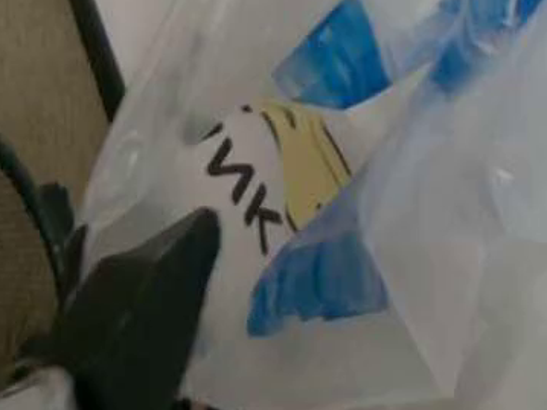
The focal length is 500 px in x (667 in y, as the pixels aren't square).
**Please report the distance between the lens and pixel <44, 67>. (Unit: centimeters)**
about 73.3 centimeters

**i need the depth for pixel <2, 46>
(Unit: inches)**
about 28.0 inches

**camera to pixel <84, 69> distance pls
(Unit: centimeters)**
about 77.4 centimeters

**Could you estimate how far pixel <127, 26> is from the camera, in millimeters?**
about 700 millimeters

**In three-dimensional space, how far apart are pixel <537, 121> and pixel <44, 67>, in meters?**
about 0.655 meters

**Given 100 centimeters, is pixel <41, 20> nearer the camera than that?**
yep

